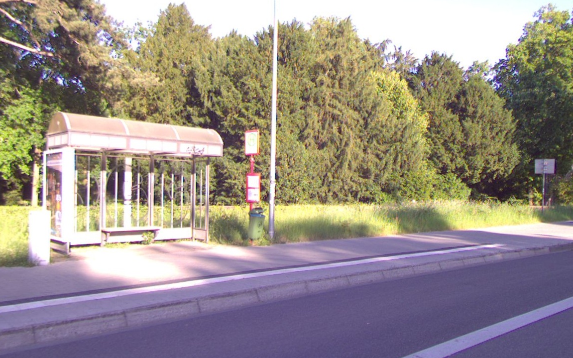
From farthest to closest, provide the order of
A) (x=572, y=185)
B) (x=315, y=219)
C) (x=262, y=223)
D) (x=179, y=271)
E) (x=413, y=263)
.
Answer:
1. (x=572, y=185)
2. (x=315, y=219)
3. (x=262, y=223)
4. (x=413, y=263)
5. (x=179, y=271)

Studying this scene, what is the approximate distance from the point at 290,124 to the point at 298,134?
153cm

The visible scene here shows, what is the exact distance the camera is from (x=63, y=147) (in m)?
11.2

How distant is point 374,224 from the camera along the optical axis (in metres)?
17.1

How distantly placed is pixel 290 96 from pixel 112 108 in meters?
13.7

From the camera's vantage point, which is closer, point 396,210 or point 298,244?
point 298,244

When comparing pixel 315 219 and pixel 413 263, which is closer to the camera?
pixel 413 263

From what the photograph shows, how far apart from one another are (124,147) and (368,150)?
3401 centimetres

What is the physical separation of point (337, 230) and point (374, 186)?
27145 millimetres

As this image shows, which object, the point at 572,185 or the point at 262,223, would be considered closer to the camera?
the point at 262,223

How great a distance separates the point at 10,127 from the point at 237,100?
59.6 ft

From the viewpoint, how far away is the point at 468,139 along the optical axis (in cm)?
4764

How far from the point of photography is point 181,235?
1347cm

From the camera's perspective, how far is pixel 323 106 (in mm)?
42511

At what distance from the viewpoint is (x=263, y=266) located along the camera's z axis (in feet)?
29.5

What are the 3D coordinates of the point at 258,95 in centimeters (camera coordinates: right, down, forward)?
(-221, -616, 3822)

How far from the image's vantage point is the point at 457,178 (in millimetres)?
47889

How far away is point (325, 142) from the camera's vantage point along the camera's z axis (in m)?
42.7

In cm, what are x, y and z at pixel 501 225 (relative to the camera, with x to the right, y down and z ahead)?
(929, 196, 2172)

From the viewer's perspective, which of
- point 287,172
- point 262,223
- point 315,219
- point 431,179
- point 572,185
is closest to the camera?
point 262,223

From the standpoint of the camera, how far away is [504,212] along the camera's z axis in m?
24.5

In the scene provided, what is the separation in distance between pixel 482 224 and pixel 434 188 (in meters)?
24.4

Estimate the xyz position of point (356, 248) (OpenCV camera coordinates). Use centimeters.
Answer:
(169, 163, 1201)
